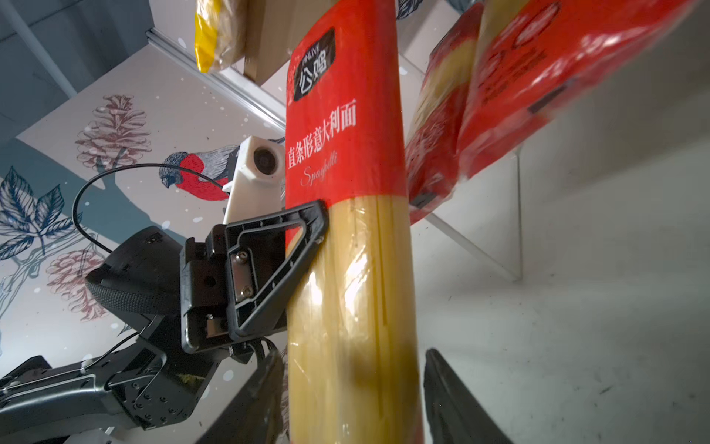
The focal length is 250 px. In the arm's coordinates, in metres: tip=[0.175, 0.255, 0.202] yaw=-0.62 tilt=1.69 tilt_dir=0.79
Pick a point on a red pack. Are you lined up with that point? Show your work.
Red pack: pixel (558, 45)
Where the gripper would land if it went straight down: (375, 375)
Gap right in the image ~ 0.137 m
Gap up in the image ~ 0.034 m
Image right, in the arm's axes = (cos(yaw), sin(yaw)) = (cos(-0.62), sin(-0.62)) = (0.814, -0.581)
Image up, in the arm's axes = (-sin(yaw), cos(yaw)) = (0.581, 0.814)
Move = gap right * image right + gap up * image up = 0.137 * (0.814, -0.581) + 0.034 * (0.581, 0.814) = (0.131, -0.052) m
Target = tip + move = (0.175, 0.255) + (0.131, -0.052) = (0.306, 0.203) m
Distance to move = sqrt(0.131**2 + (-0.052)**2) = 0.141 m
Lined up (within 0.02 m)? 0.141 >= 0.02, so no
